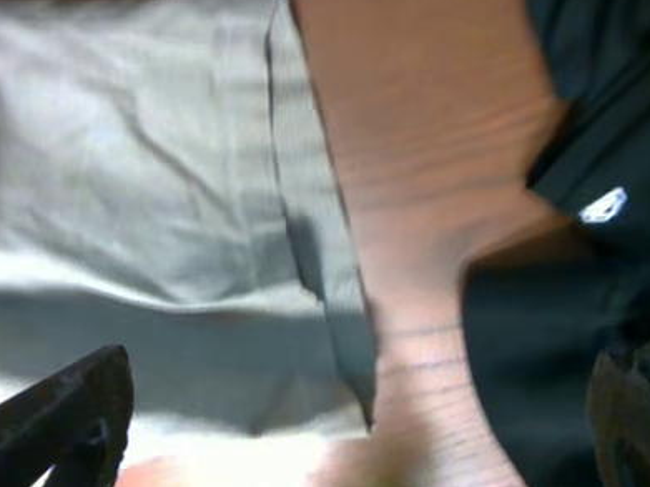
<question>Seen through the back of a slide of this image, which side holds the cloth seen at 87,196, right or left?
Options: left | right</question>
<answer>right</answer>
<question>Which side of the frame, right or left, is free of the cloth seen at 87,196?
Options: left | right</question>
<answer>right</answer>
